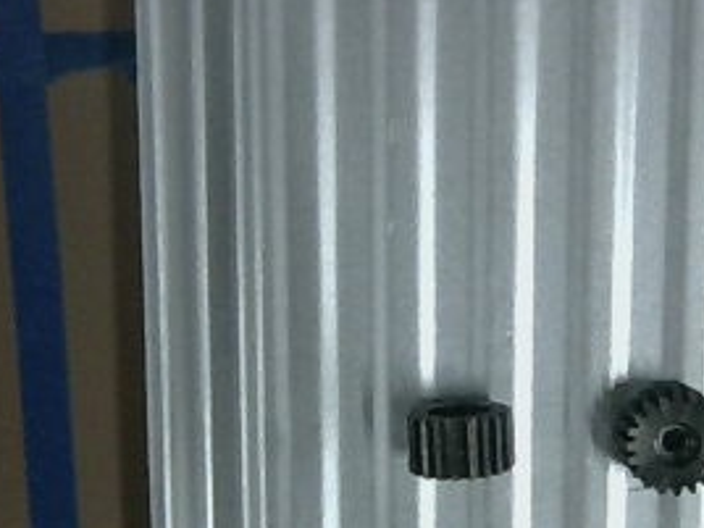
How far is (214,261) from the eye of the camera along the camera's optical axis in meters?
0.25

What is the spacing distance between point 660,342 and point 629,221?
0.085 ft

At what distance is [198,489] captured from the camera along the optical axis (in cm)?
25.2

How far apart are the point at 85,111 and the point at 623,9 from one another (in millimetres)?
109

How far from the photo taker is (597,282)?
9.71 inches

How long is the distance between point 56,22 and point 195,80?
1.17 inches

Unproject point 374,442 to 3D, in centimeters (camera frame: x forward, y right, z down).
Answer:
(25.1, 0.5, 3.7)

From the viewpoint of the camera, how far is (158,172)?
240 mm

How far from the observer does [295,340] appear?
0.823ft

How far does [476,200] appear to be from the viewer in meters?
0.25

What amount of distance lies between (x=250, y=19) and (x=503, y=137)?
0.06 m

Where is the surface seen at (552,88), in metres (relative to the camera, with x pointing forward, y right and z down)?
(0.245, 0.040, -0.035)

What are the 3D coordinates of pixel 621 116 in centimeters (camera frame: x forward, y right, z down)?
(24.4, 5.4, -3.0)

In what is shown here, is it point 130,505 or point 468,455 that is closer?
point 468,455

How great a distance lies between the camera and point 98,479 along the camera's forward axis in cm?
25.6

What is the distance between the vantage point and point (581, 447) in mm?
249

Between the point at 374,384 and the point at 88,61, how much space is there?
0.280ft

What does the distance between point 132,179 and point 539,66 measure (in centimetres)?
8.4

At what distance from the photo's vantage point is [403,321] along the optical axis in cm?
24.9
